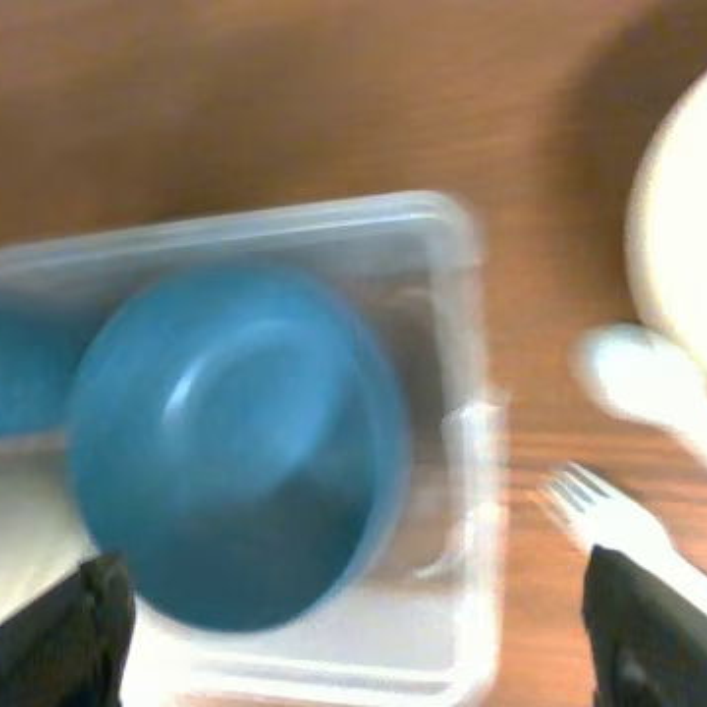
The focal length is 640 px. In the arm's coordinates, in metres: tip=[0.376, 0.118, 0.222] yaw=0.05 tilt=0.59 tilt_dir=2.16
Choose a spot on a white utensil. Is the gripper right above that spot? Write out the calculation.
White utensil: pixel (607, 521)
Going straight down, the gripper lands at: (500, 454)
Gap right in the image ≈ 0.049 m
Gap up in the image ≈ -0.028 m
Image right, in the arm's axes = (cos(yaw), sin(yaw)) = (cos(0.05), sin(0.05)) = (0.999, 0.050)
Image up, in the arm's axes = (-sin(yaw), cos(yaw)) = (-0.050, 0.999)
Move = gap right × image right + gap up × image up = 0.049 × (0.999, 0.050) + (-0.028) × (-0.050, 0.999) = (0.050, -0.026) m
Goal = tip + move = (0.376, 0.118) + (0.050, -0.026) = (0.426, 0.092) m
Distance to move = √(0.050² + (-0.026)²) = 0.056 m
Lined up (within 0.02 m)? 0.056 ≥ 0.02, so no
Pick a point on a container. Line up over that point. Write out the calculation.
Container: pixel (397, 645)
Going straight down, the gripper lands at: (500, 454)
Gap right in the image ≈ -0.053 m
Gap up in the image ≈ -0.098 m
Image right, in the arm's axes = (cos(yaw), sin(yaw)) = (cos(0.05), sin(0.05)) = (0.999, 0.050)
Image up, in the arm's axes = (-sin(yaw), cos(yaw)) = (-0.050, 0.999)
Move = gap right × image right + gap up × image up = -0.053 × (0.999, 0.050) + (-0.098) × (-0.050, 0.999) = (-0.048, -0.101) m
Goal = tip + move = (0.376, 0.118) + (-0.048, -0.101) = (0.328, 0.017) m
Distance to move = √((-0.048)² + (-0.101)²) = 0.112 m
Already lined up (within 0.02 m)? 0.112 ≥ 0.02, so no
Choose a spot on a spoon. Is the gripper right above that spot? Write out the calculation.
Spoon: pixel (637, 372)
Going straight down, the gripper lands at: (500, 454)
Gap right in the image ≈ 0.062 m
Gap up in the image ≈ 0.040 m
Image right, in the arm's axes = (cos(yaw), sin(yaw)) = (cos(0.05), sin(0.05)) = (0.999, 0.050)
Image up, in the arm's axes = (-sin(yaw), cos(yaw)) = (-0.050, 0.999)
Move = gap right × image right + gap up × image up = 0.062 × (0.999, 0.050) + 0.040 × (-0.050, 0.999) = (0.060, 0.043) m
Goal = tip + move = (0.376, 0.118) + (0.060, 0.043) = (0.436, 0.161) m
Distance to move = √(0.060² + 0.043²) = 0.074 m
Lined up (within 0.02 m)? 0.074 ≥ 0.02, so no
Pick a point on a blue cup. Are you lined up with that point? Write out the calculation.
Blue cup: pixel (240, 419)
Going straight down, the gripper lands at: (500, 454)
Gap right in the image ≈ -0.134 m
Gap up in the image ≈ 0.017 m
Image right, in the arm's axes = (cos(yaw), sin(yaw)) = (cos(0.05), sin(0.05)) = (0.999, 0.050)
Image up, in the arm's axes = (-sin(yaw), cos(yaw)) = (-0.050, 0.999)
Move = gap right × image right + gap up × image up = -0.134 × (0.999, 0.050) + 0.017 × (-0.050, 0.999) = (-0.135, 0.010) m
Goal = tip + move = (0.376, 0.118) + (-0.135, 0.010) = (0.241, 0.128) m
Distance to move = √((-0.135)² + 0.010²) = 0.135 m
Lined up (within 0.02 m)? 0.135 ≥ 0.02, so no
